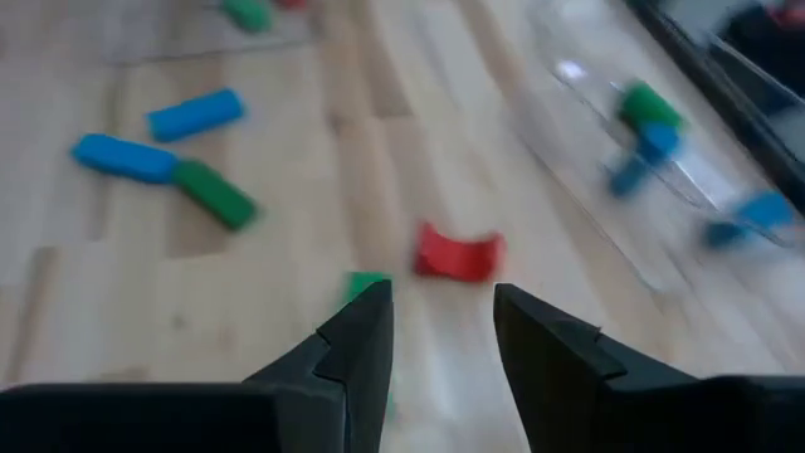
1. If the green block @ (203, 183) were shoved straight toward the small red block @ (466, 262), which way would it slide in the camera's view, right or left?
Right.
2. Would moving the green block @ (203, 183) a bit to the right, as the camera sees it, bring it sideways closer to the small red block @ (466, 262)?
Yes.
